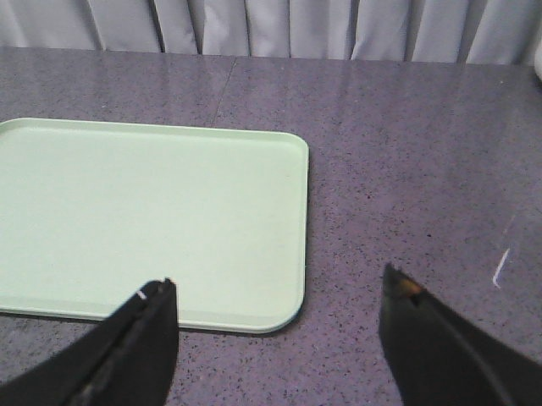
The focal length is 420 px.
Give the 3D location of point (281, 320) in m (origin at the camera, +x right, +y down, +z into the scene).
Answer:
(0.010, 0.092, 0.302)

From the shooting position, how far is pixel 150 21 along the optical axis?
69.0 centimetres

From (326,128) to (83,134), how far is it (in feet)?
0.97

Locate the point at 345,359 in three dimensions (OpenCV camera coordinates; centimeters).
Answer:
(5.3, 11.5, 28.9)

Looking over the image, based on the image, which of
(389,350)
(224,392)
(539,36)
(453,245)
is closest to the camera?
(389,350)

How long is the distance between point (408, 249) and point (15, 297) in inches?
12.74

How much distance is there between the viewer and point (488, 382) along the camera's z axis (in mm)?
65

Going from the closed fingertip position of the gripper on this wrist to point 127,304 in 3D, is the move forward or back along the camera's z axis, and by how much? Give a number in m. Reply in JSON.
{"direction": "back", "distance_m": 0.020}

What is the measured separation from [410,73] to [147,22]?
431 millimetres

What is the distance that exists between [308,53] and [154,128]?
0.32 m

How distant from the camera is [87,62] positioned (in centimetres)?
68.1

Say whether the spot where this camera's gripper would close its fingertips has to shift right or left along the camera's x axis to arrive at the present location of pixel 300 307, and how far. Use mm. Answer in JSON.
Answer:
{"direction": "right", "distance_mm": 21}

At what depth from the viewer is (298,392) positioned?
272 millimetres

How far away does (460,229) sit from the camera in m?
0.39

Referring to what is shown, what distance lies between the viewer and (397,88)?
2.007 ft

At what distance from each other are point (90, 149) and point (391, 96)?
0.41 m

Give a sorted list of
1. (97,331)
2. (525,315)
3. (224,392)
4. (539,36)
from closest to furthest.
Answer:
(97,331)
(224,392)
(525,315)
(539,36)

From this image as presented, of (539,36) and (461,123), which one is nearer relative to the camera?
(461,123)

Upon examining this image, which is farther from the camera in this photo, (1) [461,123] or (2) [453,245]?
(1) [461,123]

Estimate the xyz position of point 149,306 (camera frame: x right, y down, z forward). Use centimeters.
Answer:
(-2.7, 2.6, 9.6)

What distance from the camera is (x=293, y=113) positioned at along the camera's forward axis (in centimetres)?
55.6

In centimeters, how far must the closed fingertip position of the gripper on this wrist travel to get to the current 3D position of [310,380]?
18.8

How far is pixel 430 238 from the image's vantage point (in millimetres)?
378

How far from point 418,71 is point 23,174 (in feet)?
1.85

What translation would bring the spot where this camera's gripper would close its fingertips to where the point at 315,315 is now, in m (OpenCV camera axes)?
(0.033, 0.061, 0.199)

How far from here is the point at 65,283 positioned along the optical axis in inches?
13.26

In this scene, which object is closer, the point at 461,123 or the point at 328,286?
the point at 328,286
